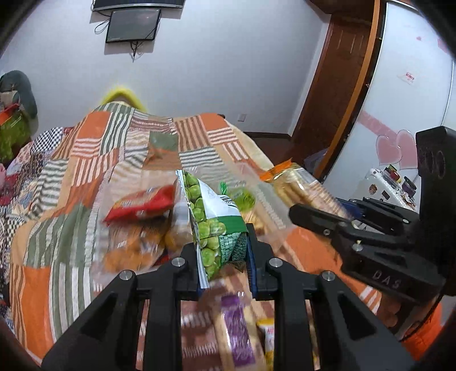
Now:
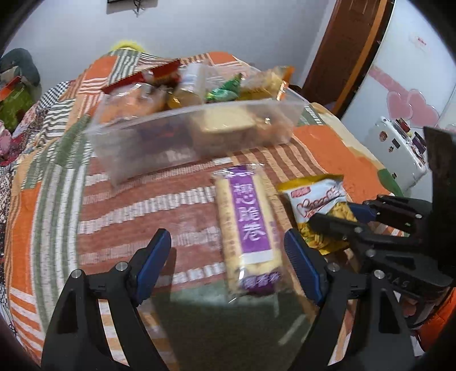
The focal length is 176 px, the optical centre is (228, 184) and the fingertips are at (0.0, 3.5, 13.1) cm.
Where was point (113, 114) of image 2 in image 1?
[116, 263]
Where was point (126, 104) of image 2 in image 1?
[128, 259]
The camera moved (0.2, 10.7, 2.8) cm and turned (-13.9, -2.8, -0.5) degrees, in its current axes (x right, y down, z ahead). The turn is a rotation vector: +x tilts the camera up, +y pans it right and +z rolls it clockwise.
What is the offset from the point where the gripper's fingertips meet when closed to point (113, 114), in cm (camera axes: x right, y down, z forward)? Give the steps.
Match in image 1: (116, 263)
Lens distortion: too large to triangulate
Depth by eye ≈ 12.5 cm
Right of the camera ≈ -10.5 cm
Down from the camera ≈ -6.4 cm
Offset = (right, down, depth) − fingertips = (-10.5, -6.4, 12.5) − (0.0, 3.5, 13.1) = (-10.5, -9.9, -0.6) cm
Between the fingers? no
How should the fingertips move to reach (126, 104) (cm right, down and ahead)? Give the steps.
Match in image 1: (128, 259)
Lens distortion: too large to triangulate
Depth by eye ≈ 12.8 cm
Right of the camera ≈ -9.2 cm
Down from the camera ≈ -7.2 cm
Offset = (right, down, depth) − fingertips = (-9.2, -7.2, 12.8) − (0.0, 3.5, 13.1) = (-9.2, -10.7, -0.3) cm
Between the fingers? no
